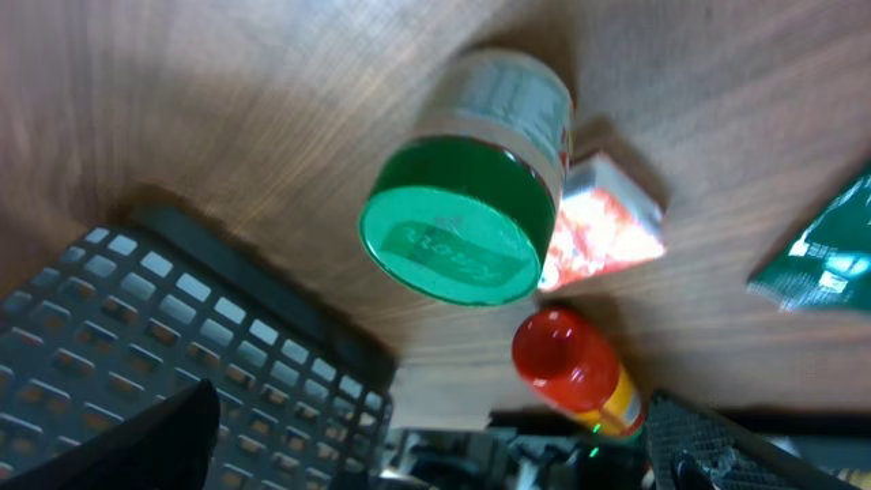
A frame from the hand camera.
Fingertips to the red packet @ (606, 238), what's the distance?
I'd put it at 14.1 cm.

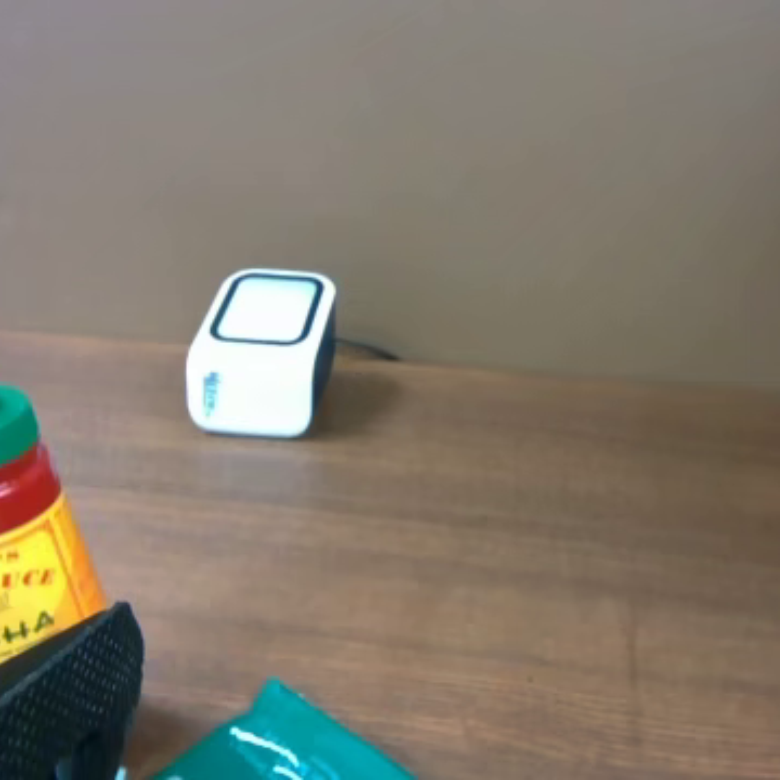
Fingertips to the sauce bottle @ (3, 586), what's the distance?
I'd put it at 19.4 cm.

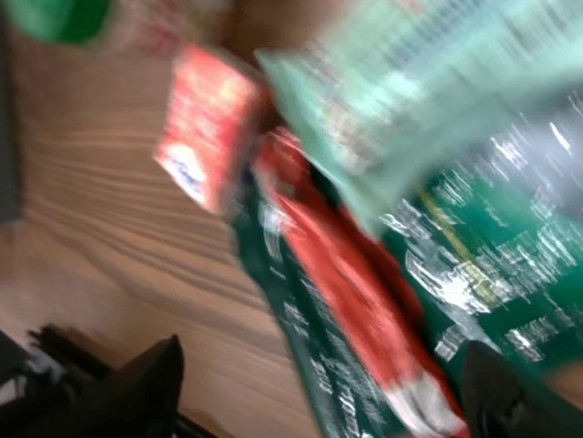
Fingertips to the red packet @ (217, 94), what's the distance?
I'd put it at 14.8 cm.

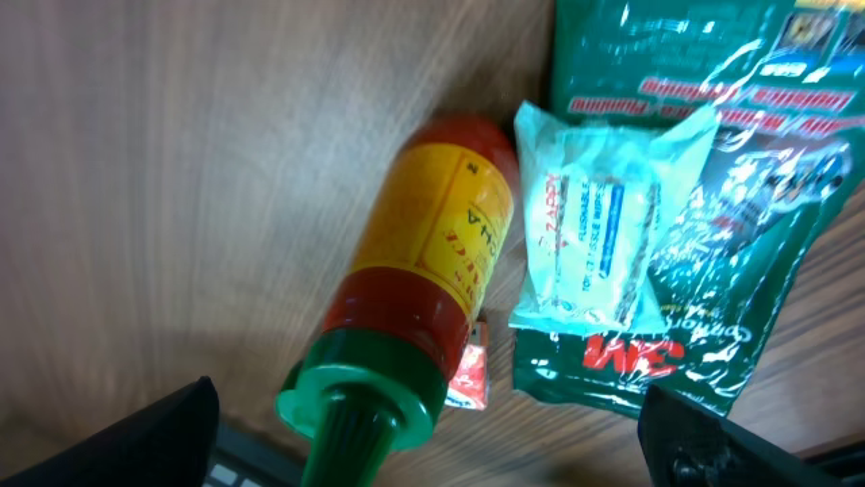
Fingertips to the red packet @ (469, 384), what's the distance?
I'd put it at 23.3 cm.

